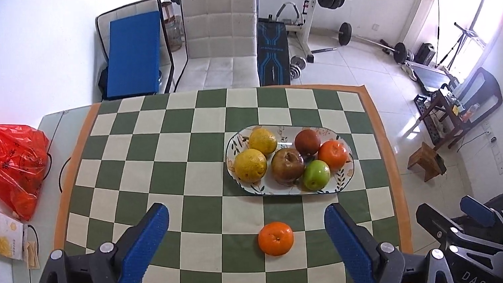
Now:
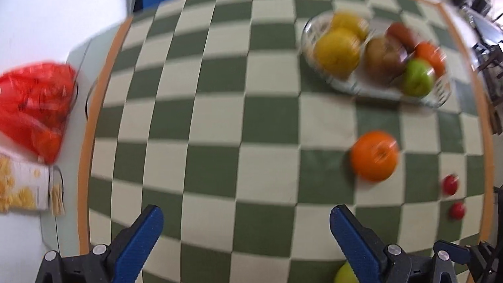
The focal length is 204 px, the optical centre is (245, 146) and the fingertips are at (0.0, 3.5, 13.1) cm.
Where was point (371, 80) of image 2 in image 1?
[277, 182]
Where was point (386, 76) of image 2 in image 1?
[288, 179]
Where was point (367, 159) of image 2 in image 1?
[268, 242]
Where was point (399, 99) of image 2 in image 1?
[300, 193]
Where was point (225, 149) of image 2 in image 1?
[171, 232]
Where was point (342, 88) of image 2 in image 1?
[252, 192]
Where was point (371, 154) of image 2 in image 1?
[269, 239]
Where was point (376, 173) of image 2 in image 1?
[274, 251]
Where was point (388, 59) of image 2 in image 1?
[289, 168]
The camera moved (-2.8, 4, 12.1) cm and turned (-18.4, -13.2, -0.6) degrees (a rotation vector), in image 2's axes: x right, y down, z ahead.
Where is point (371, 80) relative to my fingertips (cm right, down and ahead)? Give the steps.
Same point in image 1: (277, 182)
Lens distortion: too large to triangulate
Estimated depth ≈ 23.5 cm
Right of the camera ≈ 17.7 cm
Down from the camera ≈ -9.2 cm
Offset = (right, down, depth) − fingertips = (17.7, -9.2, 23.5) − (0.0, 3.5, 13.1) = (17.7, -12.7, 10.4) cm
Between the fingers? no
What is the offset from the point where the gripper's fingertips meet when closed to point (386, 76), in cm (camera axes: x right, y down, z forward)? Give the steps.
Same point in image 1: (288, 179)
Lens distortion: too large to triangulate
Estimated depth ≈ 20.5 cm
Right of the camera ≈ 18.2 cm
Down from the camera ≈ -9.0 cm
Offset = (right, down, depth) − fingertips = (18.2, -9.0, 20.5) − (0.0, 3.5, 13.1) = (18.2, -12.5, 7.4) cm
Between the fingers? no
